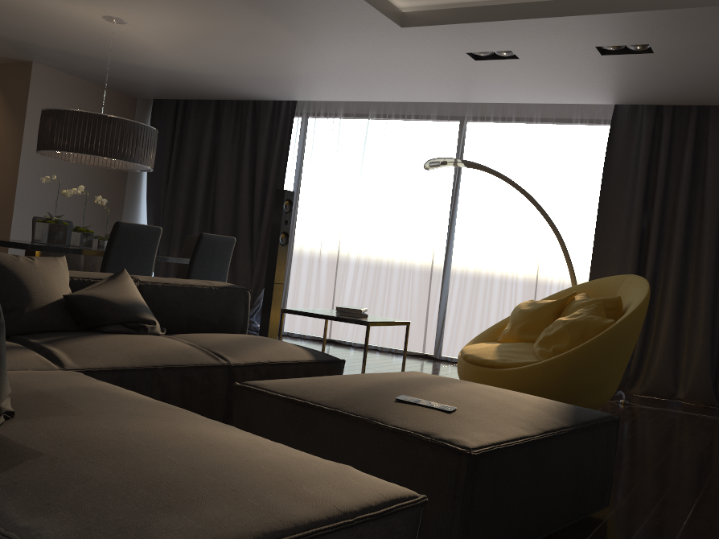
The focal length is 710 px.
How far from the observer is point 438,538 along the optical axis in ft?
6.43

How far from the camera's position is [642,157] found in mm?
5867

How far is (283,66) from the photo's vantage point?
621 centimetres

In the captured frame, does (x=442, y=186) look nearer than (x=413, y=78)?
No

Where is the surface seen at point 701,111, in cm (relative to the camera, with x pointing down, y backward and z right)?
(-136, -576, 293)

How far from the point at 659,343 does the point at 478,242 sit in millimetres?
2006

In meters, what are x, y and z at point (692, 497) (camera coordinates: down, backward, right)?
(1.01, -2.99, 1.46)

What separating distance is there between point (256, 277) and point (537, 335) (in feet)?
13.2

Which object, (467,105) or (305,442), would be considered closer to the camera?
(305,442)

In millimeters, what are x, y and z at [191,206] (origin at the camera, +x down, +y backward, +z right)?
(-728, -8394, -1917)

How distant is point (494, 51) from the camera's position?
5.11m

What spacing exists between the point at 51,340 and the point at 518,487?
1.83m

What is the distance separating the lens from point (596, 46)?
4.58m

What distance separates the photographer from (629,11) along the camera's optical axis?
3.95 m

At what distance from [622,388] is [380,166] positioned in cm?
336

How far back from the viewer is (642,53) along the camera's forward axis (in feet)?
15.1

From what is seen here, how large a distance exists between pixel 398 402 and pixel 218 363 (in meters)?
0.99

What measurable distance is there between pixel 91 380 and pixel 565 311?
318 centimetres

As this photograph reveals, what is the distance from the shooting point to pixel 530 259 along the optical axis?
22.0 feet

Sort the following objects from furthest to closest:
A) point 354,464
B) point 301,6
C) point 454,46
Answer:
point 454,46, point 301,6, point 354,464

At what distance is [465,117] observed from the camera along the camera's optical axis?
278 inches

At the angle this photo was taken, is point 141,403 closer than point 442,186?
Yes

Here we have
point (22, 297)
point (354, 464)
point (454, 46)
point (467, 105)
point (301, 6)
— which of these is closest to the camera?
point (354, 464)
